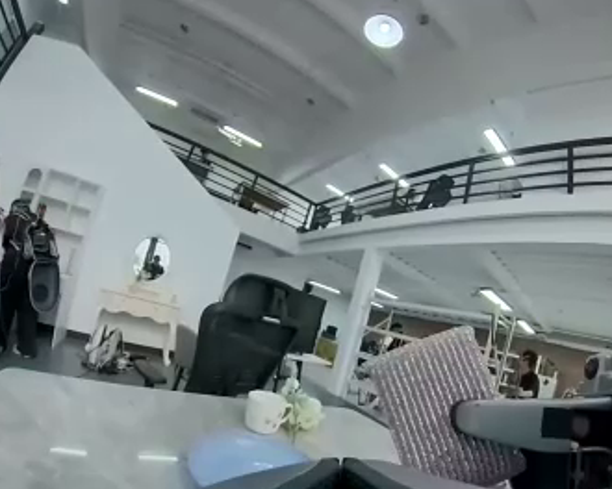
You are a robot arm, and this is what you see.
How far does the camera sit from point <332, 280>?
approximately 5.95 m
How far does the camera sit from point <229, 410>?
approximately 0.70 m
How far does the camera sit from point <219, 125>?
approximately 5.65 m
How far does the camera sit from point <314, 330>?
approximately 2.20 m
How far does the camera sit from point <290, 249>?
approximately 5.87 m
